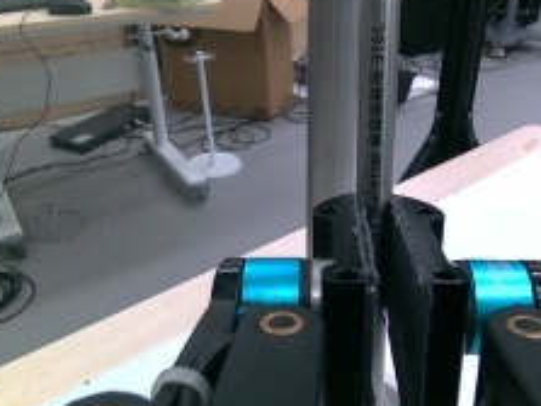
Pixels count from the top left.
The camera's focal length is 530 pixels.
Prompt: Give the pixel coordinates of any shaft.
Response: (379, 71)

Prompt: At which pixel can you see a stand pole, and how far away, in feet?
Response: (331, 59), 0.6 feet

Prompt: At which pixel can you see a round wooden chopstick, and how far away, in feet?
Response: not visible

